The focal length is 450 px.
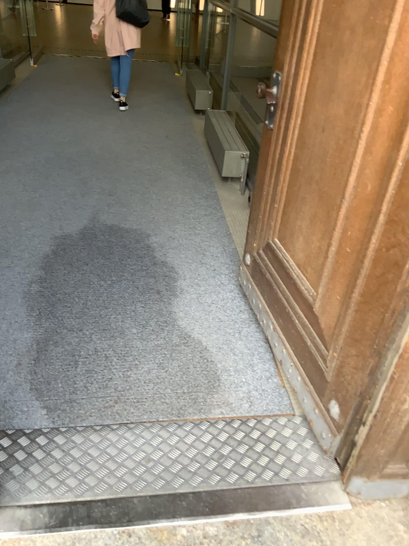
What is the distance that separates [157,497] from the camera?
1425mm

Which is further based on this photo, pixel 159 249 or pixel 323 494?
pixel 159 249

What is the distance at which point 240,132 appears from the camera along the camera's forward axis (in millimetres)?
3959

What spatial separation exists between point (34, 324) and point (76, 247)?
71 centimetres

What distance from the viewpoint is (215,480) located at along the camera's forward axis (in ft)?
4.92

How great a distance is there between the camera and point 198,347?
2094 mm

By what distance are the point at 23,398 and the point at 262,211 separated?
1267mm

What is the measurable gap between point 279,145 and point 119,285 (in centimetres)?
115

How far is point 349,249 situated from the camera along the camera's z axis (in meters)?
1.36

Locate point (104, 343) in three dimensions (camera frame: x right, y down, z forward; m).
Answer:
(-0.46, 0.33, 2.06)

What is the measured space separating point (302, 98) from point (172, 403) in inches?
49.3

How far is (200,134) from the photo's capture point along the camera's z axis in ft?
15.6

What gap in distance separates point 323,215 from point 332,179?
0.13 m

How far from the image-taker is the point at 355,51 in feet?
4.18

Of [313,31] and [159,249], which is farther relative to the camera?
[159,249]

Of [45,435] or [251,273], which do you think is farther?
[251,273]

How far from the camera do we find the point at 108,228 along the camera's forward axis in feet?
9.64

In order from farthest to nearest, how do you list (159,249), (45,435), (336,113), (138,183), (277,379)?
(138,183) > (159,249) > (277,379) > (45,435) > (336,113)

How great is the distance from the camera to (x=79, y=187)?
11.2 feet

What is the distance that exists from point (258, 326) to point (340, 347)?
80 cm

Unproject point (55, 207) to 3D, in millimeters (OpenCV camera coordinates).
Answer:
(-1036, -445, 3119)

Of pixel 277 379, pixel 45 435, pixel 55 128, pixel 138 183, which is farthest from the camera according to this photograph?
pixel 55 128

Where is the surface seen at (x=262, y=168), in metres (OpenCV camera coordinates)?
(0.25, -0.45, 1.97)
